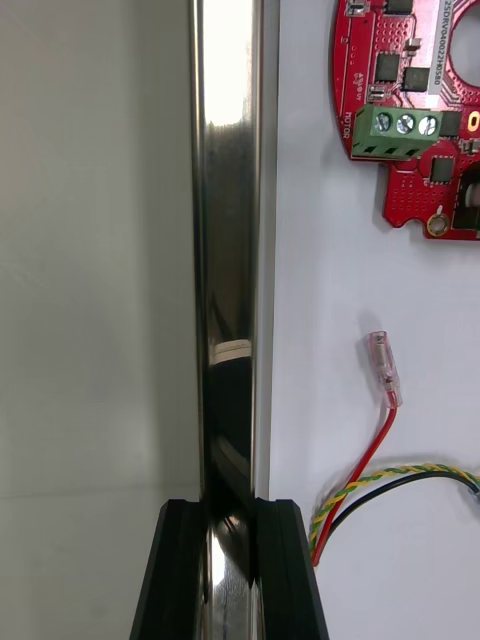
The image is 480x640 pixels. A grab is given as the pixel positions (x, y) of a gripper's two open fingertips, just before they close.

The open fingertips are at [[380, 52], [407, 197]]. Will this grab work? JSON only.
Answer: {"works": true}

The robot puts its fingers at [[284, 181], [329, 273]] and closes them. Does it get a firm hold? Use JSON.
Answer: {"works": false, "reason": "misses"}

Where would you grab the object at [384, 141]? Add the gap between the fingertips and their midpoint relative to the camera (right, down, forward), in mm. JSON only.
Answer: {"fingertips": [[379, 191], [401, 66]], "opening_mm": 34, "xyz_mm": [46, -55, 114]}

